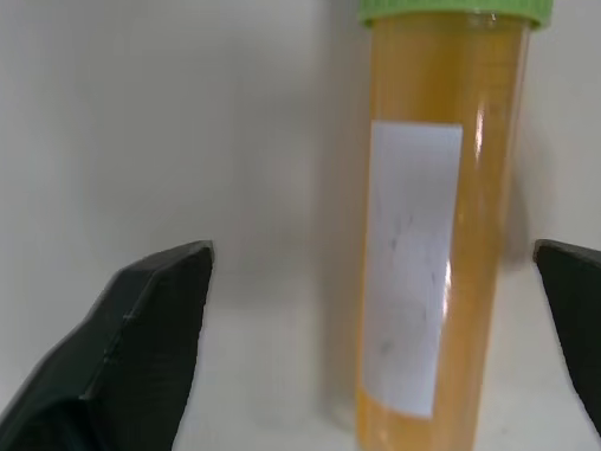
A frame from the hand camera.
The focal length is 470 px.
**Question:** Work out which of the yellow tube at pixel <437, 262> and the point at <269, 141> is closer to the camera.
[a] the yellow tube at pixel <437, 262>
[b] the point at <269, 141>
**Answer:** a

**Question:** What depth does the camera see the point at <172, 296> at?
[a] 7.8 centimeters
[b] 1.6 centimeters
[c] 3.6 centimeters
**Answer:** a

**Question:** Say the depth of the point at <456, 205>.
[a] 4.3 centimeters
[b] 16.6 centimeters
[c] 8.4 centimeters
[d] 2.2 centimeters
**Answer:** c

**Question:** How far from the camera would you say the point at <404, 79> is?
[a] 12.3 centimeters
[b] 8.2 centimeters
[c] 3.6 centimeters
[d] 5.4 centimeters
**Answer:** b

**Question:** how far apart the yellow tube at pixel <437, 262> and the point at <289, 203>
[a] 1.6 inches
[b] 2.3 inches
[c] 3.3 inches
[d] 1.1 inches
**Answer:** a

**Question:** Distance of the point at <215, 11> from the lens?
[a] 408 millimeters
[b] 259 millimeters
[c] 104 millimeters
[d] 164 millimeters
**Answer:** c

